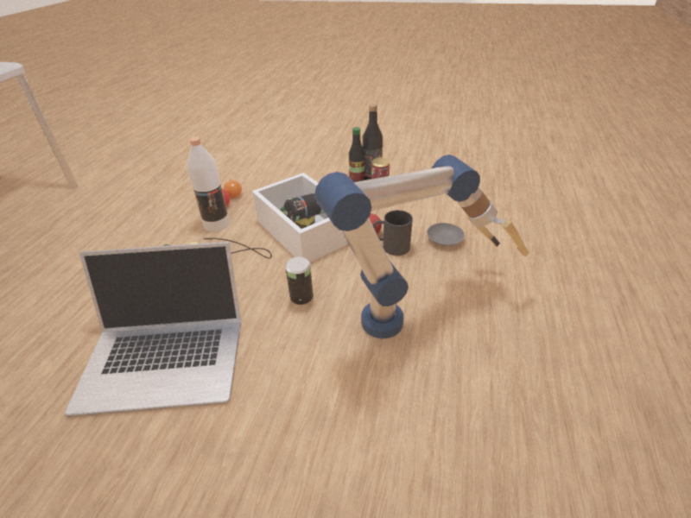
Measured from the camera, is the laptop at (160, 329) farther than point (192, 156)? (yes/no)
no
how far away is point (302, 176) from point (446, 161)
0.61 meters
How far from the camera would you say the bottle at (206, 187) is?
1.34 meters
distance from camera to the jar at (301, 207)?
1.32 meters
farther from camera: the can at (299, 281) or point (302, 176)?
point (302, 176)
